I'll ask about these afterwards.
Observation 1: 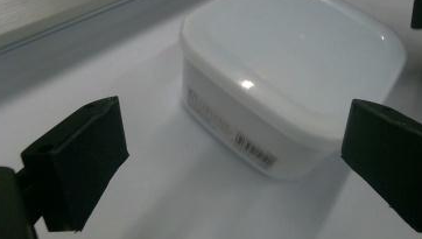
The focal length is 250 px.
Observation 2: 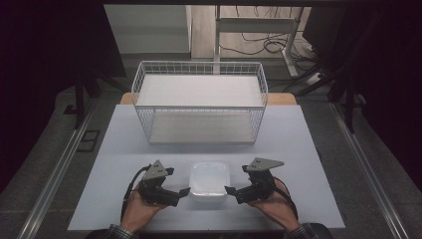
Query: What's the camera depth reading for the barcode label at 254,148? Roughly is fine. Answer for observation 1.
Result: Maybe 147 mm.
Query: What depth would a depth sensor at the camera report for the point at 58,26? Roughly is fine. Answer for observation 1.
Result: Around 207 mm.
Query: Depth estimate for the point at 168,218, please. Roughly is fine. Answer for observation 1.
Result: I'd say 143 mm.
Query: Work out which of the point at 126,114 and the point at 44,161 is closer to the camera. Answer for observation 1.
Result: The point at 44,161 is closest.
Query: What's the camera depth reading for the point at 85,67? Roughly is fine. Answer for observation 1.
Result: Around 195 mm.
